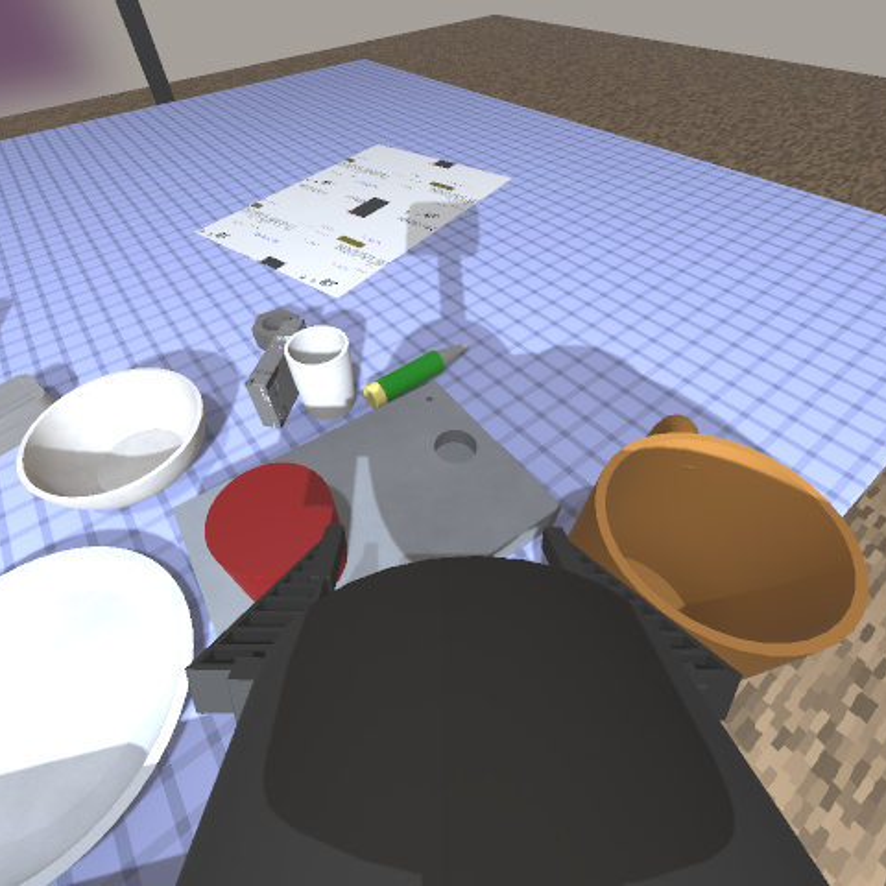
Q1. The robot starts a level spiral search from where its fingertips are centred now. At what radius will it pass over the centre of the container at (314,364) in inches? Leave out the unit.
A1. 6.4

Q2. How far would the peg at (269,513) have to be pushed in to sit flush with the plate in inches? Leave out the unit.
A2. 1.6

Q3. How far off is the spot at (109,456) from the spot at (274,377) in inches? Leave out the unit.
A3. 4.6

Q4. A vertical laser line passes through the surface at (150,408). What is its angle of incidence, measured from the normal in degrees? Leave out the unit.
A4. 49

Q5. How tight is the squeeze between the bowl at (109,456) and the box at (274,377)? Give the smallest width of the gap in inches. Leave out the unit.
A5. 1.0

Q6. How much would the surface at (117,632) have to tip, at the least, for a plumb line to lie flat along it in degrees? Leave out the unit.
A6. 90

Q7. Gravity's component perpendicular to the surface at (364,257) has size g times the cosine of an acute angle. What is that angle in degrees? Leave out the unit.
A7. 0

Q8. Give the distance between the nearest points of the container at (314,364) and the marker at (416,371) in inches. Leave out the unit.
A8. 0.2

